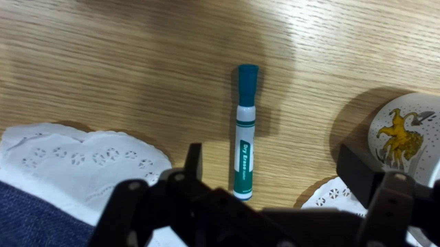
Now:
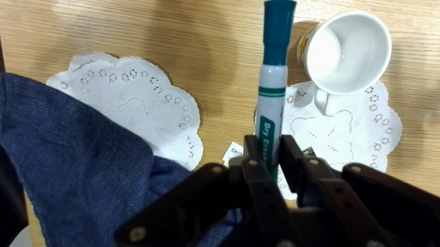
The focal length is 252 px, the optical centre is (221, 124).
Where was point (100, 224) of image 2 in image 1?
out of view
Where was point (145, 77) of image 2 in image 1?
[131, 159]
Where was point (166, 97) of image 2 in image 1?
hidden
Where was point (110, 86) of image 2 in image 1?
[73, 170]
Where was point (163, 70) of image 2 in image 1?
[161, 150]
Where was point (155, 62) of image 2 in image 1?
[149, 137]
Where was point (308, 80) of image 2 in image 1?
hidden
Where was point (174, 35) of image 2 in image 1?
[181, 98]
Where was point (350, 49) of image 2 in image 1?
out of view
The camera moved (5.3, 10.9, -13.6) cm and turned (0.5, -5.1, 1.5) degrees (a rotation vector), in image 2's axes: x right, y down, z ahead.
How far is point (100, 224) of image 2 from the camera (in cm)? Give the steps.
Same point in image 1: out of view, so can't triangulate
Depth by eye ≈ 44.4 cm
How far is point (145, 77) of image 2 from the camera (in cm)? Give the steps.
Same point in image 1: (131, 159)
Lens distortion: small
With the camera's turn undone = (131, 159) rotated by (-0.5, 5.1, -1.5) degrees = (156, 162)
Shift in y = 162 - 77 = 85 px
Pixels from centre = 162 - 124 = 38 px
Depth = (focal length × move down - pixels from centre × move ahead) / shift = (252 × 10.9 - 38 × (-13.6)) / 85 = (2746.8 - (-516.8)) / 85 = 3263.6 / 85 = 38.4 cm
